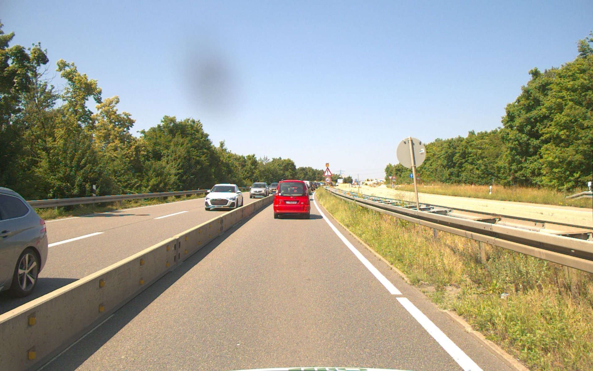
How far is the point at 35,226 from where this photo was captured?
6.82 m

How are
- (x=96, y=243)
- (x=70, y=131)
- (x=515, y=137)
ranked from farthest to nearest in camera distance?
(x=515, y=137), (x=70, y=131), (x=96, y=243)

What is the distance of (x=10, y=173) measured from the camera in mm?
25208

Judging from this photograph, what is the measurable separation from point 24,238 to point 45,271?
0.67 meters

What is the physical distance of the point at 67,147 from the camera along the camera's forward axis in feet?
105

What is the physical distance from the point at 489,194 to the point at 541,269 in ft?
111

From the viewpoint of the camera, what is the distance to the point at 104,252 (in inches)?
431

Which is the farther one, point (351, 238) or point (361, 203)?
point (361, 203)

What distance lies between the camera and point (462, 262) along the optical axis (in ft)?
27.9

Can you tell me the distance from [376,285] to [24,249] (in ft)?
16.3

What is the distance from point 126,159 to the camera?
147 ft

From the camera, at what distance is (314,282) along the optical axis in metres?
7.75

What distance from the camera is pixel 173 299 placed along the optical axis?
6570mm

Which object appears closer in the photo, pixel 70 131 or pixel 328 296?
pixel 328 296

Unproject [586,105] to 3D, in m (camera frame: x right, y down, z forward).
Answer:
(19.90, -5.09, 34.87)

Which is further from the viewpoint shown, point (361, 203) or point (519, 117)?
point (519, 117)

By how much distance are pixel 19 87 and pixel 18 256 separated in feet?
54.2

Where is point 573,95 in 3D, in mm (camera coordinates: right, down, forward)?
(19491, -5946, 35783)

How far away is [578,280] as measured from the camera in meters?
5.57

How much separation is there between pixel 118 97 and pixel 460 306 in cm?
4545

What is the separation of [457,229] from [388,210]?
6050 millimetres

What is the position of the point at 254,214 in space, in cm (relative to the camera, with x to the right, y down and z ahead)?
(-231, 152, 2464)

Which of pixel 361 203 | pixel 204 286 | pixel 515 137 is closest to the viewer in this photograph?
pixel 204 286
